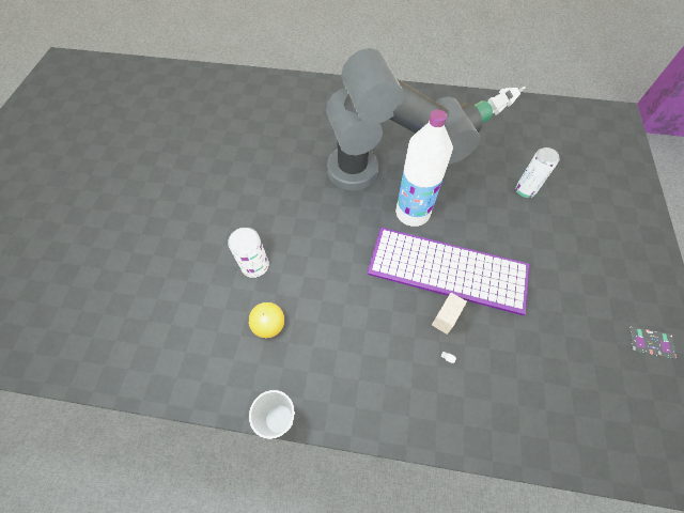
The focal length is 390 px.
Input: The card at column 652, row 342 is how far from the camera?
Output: about 825mm
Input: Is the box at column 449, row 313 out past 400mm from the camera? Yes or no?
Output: yes
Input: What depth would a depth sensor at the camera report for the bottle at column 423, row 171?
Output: about 792mm
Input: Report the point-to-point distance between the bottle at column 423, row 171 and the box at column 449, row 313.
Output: about 298mm
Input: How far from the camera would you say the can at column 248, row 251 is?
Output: about 804mm
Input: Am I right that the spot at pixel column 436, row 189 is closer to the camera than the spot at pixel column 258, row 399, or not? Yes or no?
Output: no
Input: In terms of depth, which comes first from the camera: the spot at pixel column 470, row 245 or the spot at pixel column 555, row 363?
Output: the spot at pixel column 555, row 363
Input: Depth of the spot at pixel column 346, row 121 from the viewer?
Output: about 844mm
